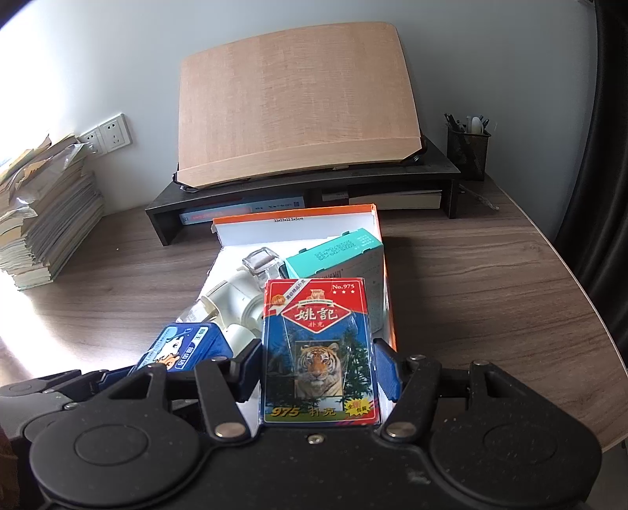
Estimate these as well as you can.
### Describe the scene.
A black gripper holds a boxed item with an animal picture over a wooden desk. Behind it is an open box containing several small items, and further back a board rests on a low black stand. A tall stack of papers sits on the left, and a holder with pens stands on the right.

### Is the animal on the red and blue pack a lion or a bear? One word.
Tiger

### Give me the depth of the teal carton at (337, 247). A rough figure will do. Use a full sentence.
The camera depth at the teal carton at (337, 247) is 22 centimetres.

### Of the tiger card pack at (318, 349) and the surface at (258, 277), is the latter farther from the camera? (yes/no)
Yes.

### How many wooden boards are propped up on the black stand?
There is one wooden board propped up on the stand.

